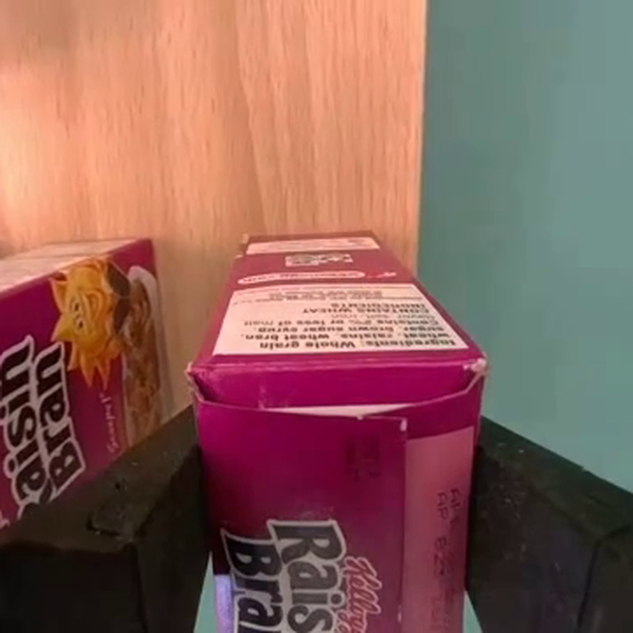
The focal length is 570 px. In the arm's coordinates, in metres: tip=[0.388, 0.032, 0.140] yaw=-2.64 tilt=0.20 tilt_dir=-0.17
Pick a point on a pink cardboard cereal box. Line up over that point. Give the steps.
Pink cardboard cereal box: at (336, 368)
Spot straight below the gripper: (326, 422)
Gap right in the image ≈ 0.003 m
Gap up in the image ≈ 0.020 m
Image right, in the arm's axes = (cos(yaw), sin(yaw)) = (cos(-2.64), sin(-2.64)) = (-0.877, -0.481)
Image up, in the arm's axes = (-sin(yaw), cos(yaw)) = (0.481, -0.877)
Move = gap right × image right + gap up × image up = 0.003 × (-0.877, -0.481) + 0.020 × (0.481, -0.877) = (0.007, -0.019) m
Target = tip + move = (0.388, 0.032) + (0.007, -0.019) = (0.395, 0.013) m
Length of the move = √(0.007² + (-0.019)²) = 0.02025 m
Lined up before the move (within 0.02 m)? 0.02025 ≥ 0.02, so no
